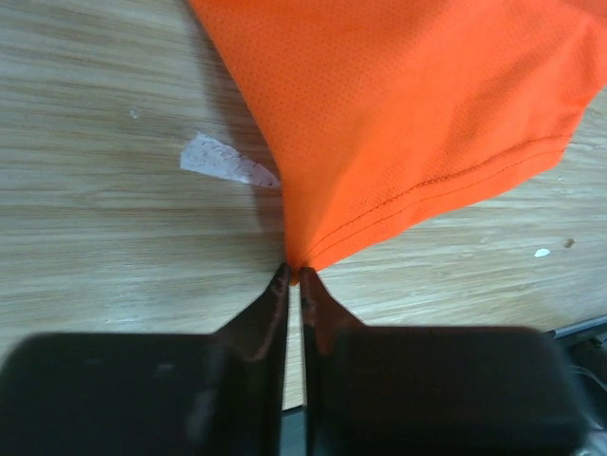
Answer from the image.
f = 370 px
the spot at pixel (246, 46) depth from viewpoint: 9.7 cm
the spot at pixel (87, 346) depth: 3.4 cm
the spot at pixel (266, 75) z distance from camera: 10.2 cm
